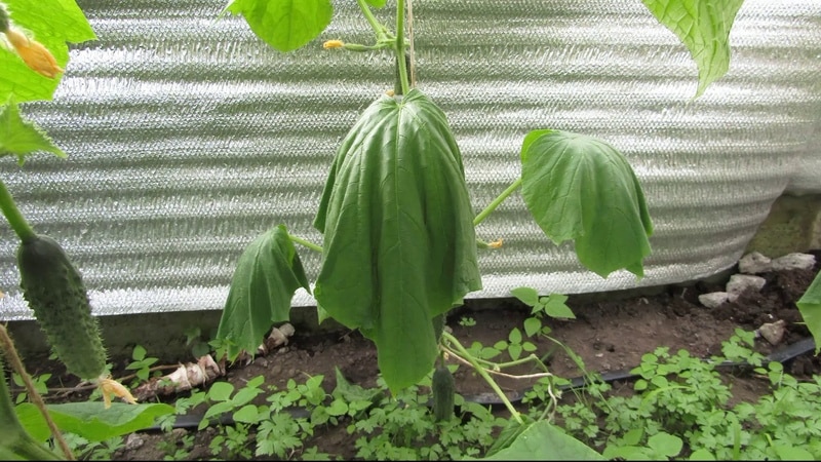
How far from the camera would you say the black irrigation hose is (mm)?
Approx. 743mm

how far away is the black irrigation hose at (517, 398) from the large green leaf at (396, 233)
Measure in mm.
Approx. 344mm

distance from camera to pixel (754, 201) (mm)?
Approx. 905mm

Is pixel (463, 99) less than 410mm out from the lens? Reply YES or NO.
NO

